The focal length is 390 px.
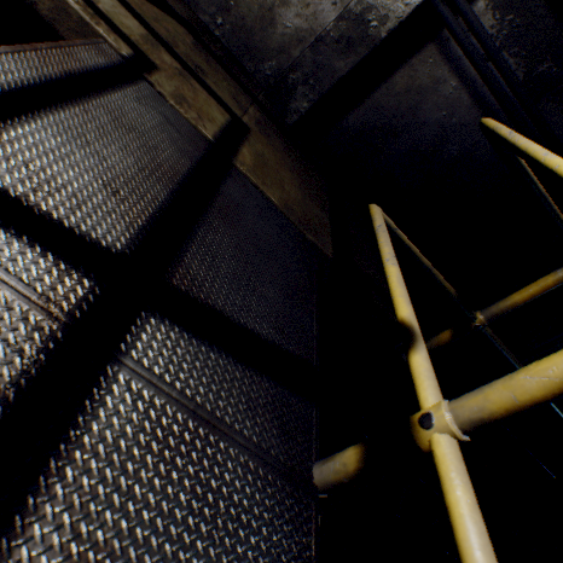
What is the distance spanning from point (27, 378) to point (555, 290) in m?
3.75

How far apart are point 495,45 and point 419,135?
2.14 feet

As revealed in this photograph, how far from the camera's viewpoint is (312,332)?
1.15 m

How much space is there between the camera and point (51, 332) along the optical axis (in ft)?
1.85

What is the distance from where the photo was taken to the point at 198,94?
4.88 ft

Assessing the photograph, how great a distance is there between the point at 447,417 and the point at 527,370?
0.15 meters

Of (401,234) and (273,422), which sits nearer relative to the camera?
(273,422)

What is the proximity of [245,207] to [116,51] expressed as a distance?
0.66 metres

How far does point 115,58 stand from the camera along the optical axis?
1.16m

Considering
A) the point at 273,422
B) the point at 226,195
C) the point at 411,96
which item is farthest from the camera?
the point at 411,96

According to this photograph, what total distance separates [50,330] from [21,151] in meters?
0.37

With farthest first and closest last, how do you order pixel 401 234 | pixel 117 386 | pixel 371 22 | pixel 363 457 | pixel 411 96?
pixel 411 96 > pixel 371 22 > pixel 401 234 > pixel 363 457 > pixel 117 386

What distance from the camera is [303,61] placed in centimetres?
216

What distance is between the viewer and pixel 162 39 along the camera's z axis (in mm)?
1533

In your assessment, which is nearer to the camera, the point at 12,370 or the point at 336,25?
the point at 12,370

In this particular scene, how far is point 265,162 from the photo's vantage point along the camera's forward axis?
1629mm

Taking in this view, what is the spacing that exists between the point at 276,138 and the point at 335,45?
0.71 meters

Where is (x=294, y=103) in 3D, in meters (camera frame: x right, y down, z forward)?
(0.08, -1.12, 2.31)

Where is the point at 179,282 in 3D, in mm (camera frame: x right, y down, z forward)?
(-218, -3, 827)

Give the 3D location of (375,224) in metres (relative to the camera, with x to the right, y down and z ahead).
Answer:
(0.32, -0.20, 1.31)

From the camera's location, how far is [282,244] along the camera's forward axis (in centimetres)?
133

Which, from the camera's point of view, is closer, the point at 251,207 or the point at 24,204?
the point at 24,204

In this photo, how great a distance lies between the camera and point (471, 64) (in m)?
2.19
